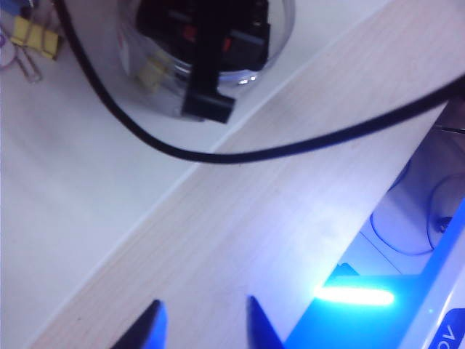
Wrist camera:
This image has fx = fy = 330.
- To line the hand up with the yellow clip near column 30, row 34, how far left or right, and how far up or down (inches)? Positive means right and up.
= -4.7, 2.2
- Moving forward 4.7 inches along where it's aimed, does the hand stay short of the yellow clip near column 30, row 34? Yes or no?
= yes
